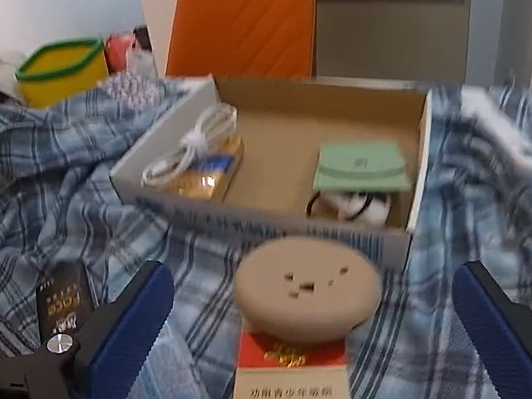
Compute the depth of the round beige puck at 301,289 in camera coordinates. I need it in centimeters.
18.9 centimeters.

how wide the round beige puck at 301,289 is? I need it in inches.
Somewhere near 3.1 inches.

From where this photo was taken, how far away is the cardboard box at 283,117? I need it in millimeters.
That's 401 millimeters.

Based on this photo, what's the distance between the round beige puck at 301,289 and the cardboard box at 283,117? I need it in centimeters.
Just about 24.1 centimeters.

